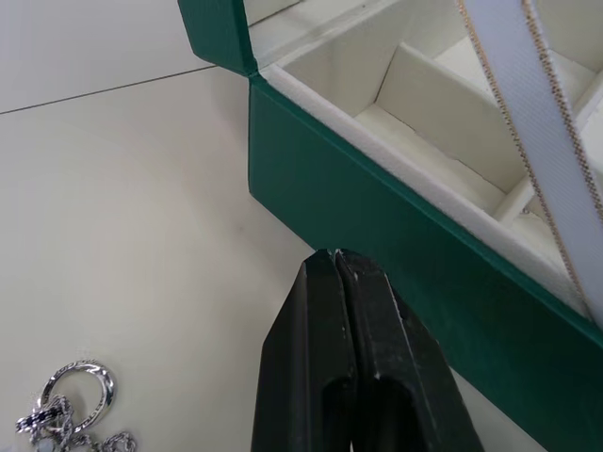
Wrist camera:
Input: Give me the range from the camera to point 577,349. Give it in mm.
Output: 89 millimeters.
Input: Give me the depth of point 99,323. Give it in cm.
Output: 12.6 centimeters.
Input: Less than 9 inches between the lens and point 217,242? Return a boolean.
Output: True
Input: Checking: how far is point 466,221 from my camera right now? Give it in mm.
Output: 90 millimeters.
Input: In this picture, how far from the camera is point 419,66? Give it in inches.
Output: 6.6 inches.
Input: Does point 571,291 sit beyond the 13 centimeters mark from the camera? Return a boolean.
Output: False
